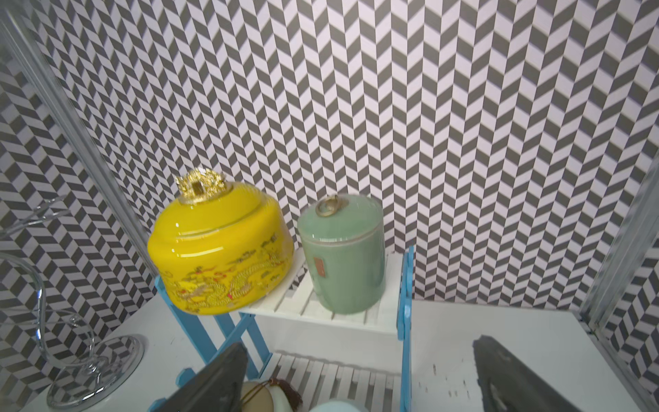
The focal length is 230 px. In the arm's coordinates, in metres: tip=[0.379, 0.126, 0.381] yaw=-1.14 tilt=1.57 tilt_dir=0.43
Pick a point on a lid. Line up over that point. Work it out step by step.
Lid: at (344, 216)
Spot straight below the gripper: below the image
Error right in the image ≈ -0.007 m
Error up in the image ≈ 0.112 m
Image right, in the arm's axes = (cos(yaw), sin(yaw)) = (cos(-1.14), sin(-1.14)) = (0.418, -0.909)
Image up, in the arm's axes = (-sin(yaw), cos(yaw)) = (0.909, 0.418)
Move = error right × image right + error up × image up = -0.007 × (0.418, -0.909) + 0.112 × (0.909, 0.418) = (0.099, 0.053) m
New position = tip + move = (0.379, 0.126) + (0.099, 0.053) = (0.478, 0.179) m
Distance to move = √(0.099² + 0.053²) = 0.112 m
Already lined up (within 0.02 m)? 0.112 ≥ 0.02, so no
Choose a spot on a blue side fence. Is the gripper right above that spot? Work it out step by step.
Blue side fence: at (195, 335)
Spot straight below the gripper: below the image
Error right in the image ≈ -0.242 m
Error up in the image ≈ 0.162 m
Image right, in the arm's axes = (cos(yaw), sin(yaw)) = (cos(-1.14), sin(-1.14)) = (0.418, -0.909)
Image up, in the arm's axes = (-sin(yaw), cos(yaw)) = (0.909, 0.418)
Move = error right × image right + error up × image up = -0.242 × (0.418, -0.909) + 0.162 × (0.909, 0.418) = (0.046, 0.288) m
New position = tip + move = (0.379, 0.126) + (0.046, 0.288) = (0.425, 0.414) m
Distance to move = √(0.046² + 0.288²) = 0.292 m
Lined up (within 0.02 m)? 0.292 ≥ 0.02, so no
